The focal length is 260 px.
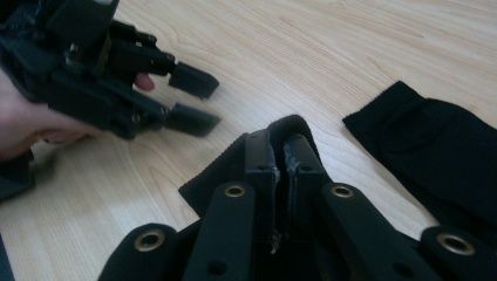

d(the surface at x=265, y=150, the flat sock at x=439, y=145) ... 16.4 cm.
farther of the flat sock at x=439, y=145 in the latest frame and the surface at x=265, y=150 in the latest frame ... The flat sock at x=439, y=145 in the latest frame.
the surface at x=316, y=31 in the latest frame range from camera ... 28.7 cm.
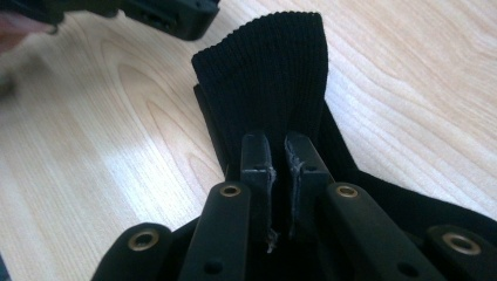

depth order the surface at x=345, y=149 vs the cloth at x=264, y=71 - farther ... The surface at x=345, y=149.
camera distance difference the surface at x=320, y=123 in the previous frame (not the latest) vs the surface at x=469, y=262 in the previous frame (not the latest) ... 17.3 cm.
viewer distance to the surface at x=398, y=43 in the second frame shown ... 16.5 cm.
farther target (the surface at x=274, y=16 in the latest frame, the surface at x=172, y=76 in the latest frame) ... The surface at x=172, y=76 in the latest frame.
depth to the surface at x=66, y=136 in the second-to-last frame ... 21.0 cm.
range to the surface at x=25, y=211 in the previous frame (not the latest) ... 22.0 cm.
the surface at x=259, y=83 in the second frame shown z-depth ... 12.0 cm.
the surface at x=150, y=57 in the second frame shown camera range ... 18.2 cm.
